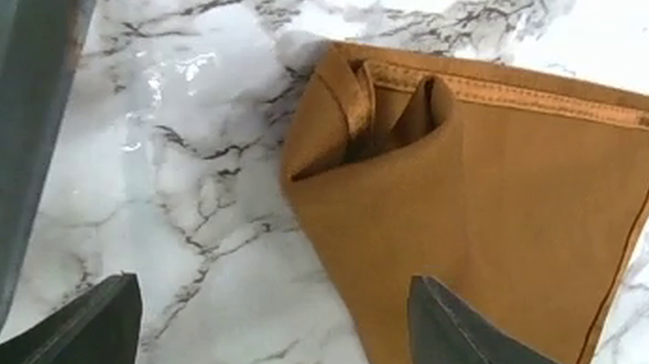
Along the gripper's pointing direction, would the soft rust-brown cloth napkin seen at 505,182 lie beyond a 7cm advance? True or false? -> True.
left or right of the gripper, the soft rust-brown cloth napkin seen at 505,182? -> Relative to the end effector, the soft rust-brown cloth napkin seen at 505,182 falls on the right.
